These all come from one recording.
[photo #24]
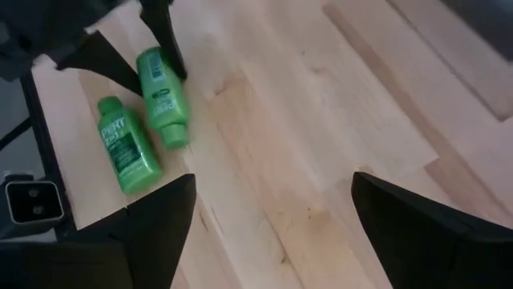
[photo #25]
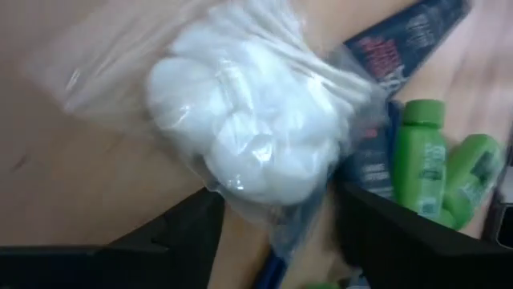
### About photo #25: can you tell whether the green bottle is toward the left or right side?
right

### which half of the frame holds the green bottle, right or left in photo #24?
left

